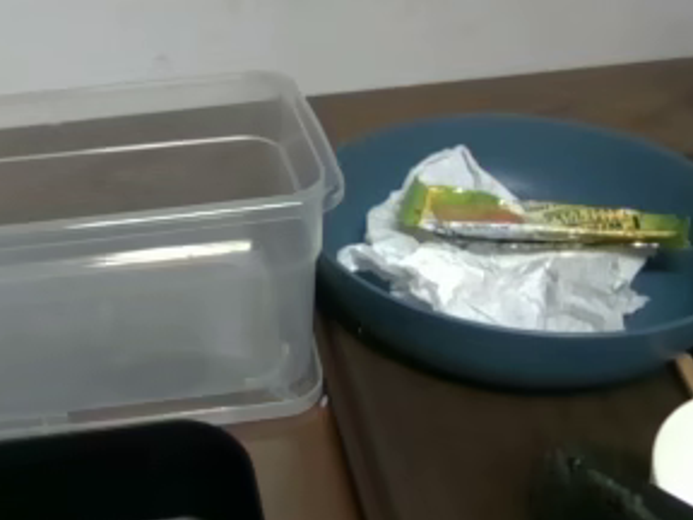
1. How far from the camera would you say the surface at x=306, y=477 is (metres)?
0.31 m
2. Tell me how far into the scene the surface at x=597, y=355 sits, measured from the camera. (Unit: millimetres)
334 mm
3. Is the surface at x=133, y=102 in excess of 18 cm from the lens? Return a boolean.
True
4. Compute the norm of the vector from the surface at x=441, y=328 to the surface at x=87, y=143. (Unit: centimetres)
20 cm
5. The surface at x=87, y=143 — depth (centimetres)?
39 cm
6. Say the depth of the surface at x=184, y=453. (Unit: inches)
11 in
